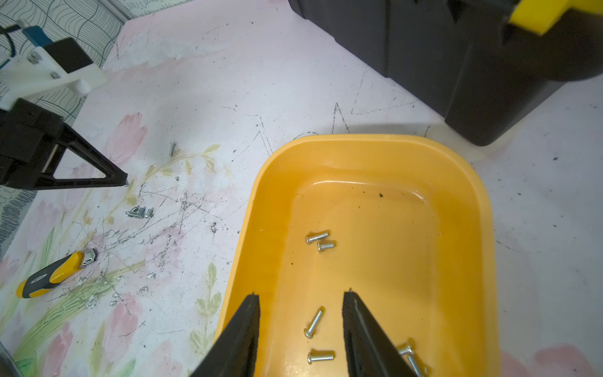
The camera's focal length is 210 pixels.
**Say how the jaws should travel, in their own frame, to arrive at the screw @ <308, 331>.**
0.009 m to the right, 0.106 m down and 0.051 m forward.

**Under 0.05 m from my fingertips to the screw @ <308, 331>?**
No.

